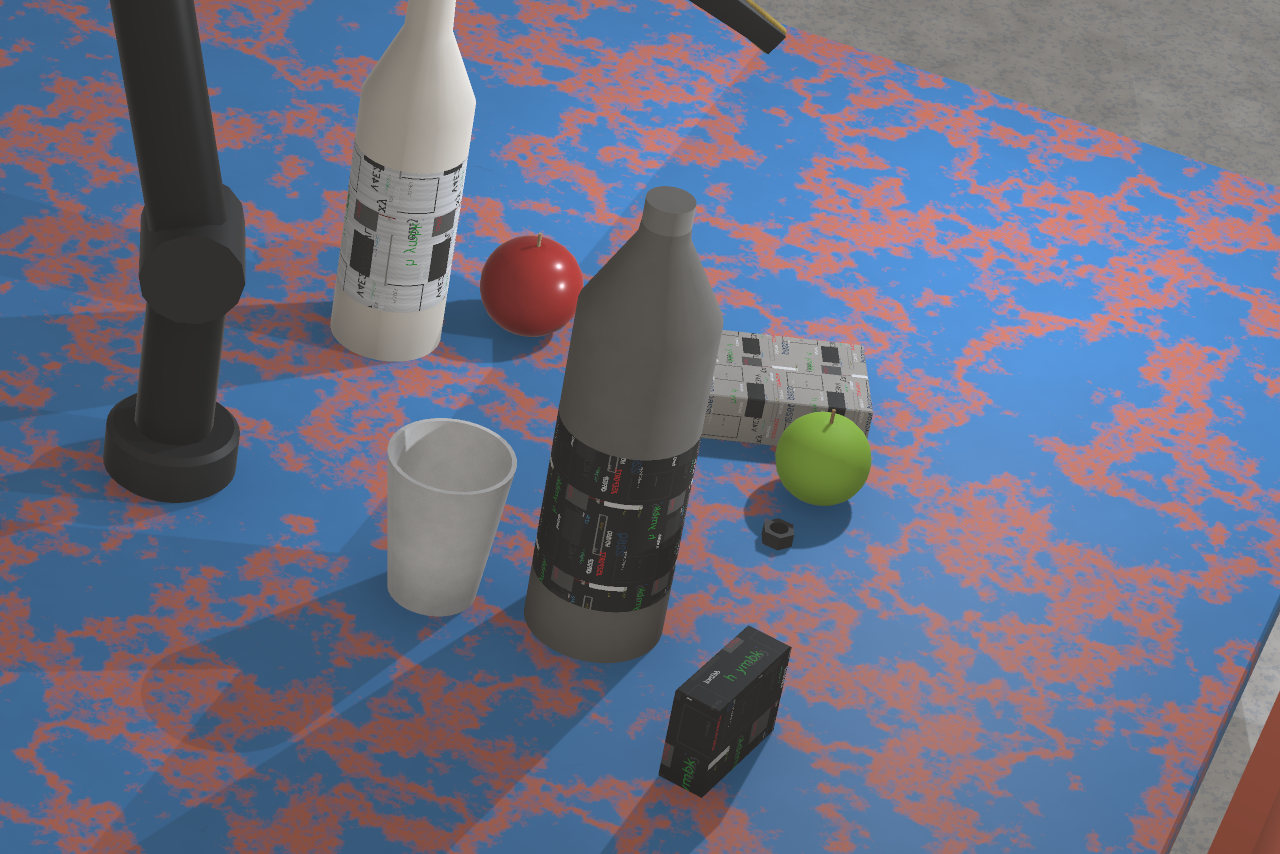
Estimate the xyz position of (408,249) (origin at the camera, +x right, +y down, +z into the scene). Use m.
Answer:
(-0.154, -0.118, 2.672)

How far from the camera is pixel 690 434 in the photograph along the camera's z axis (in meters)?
2.409

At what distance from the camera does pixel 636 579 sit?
245.5cm

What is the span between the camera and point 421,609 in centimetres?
249.7

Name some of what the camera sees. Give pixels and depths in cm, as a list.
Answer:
- nut (777,534): 261.0 cm
- cup (443,511): 244.1 cm

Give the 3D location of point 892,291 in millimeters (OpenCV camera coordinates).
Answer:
(182, -97, 2895)

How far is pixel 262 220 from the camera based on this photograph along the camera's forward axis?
9.328ft

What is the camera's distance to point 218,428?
2568 millimetres

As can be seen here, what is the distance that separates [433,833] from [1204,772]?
508 mm

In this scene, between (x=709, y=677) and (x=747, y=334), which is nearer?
(x=709, y=677)

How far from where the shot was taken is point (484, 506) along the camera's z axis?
2448 millimetres

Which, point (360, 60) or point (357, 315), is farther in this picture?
point (360, 60)

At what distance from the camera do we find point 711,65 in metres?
3.125

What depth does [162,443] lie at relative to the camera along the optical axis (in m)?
2.545

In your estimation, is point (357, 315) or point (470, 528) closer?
point (470, 528)

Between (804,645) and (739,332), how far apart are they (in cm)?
29.9

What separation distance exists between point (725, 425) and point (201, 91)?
0.473m

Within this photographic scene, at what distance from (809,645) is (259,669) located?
352 millimetres
